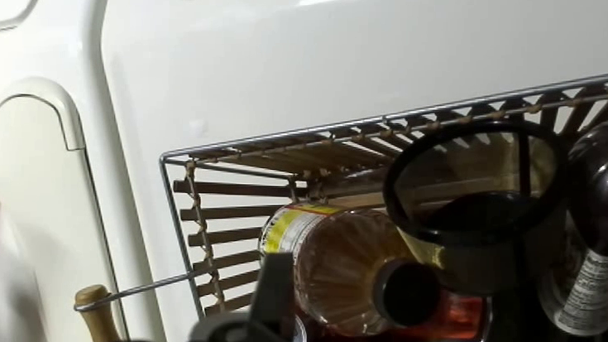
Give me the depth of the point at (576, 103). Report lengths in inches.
Maybe 11.3 in.

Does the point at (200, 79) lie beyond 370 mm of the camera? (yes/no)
yes

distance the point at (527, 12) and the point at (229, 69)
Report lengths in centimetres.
My estimate is 23.0 cm.

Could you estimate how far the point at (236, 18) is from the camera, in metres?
Somewhere near 0.484 m.

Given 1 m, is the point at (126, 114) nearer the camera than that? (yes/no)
yes

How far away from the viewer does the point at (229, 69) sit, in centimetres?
The camera is 49.2 cm from the point at (229, 69).

